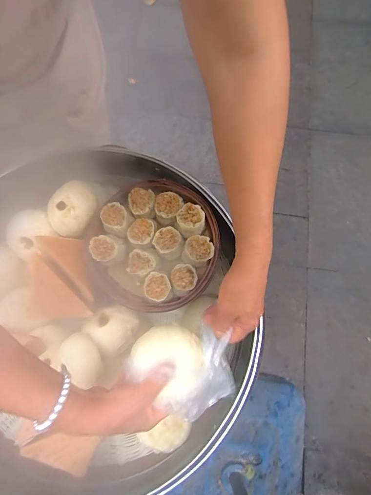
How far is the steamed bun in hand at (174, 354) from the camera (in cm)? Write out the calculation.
Edge pixels: (143, 334), (195, 388)
Real size ≈ 9.7 cm
Apparent size = √((195 - 143)² + (388 - 334)²) = 75 px
Focal length ≈ 290 px
Depth = focal length × real size / apparent size = 290 × 9.7 / 75 = 37.5 cm
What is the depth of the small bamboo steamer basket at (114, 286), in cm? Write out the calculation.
Edge pixels: (84, 241), (220, 241)
Real size ≈ 20.6 cm
Apparent size = 220 - 84 = 136 px
Depth = focal length × real size / apparent size = 290 × 20.6 / 136 = 43.9 cm
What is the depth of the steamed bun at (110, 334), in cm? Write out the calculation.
Edge pixels: (98, 349), (135, 314)
Real size ≈ 8.0 cm
Apparent size = √((135 - 98)² + (349 - 314)²) = 51 px
Depth = focal length × real size / apparent size = 290 × 8.0 / 51 = 45.5 cm
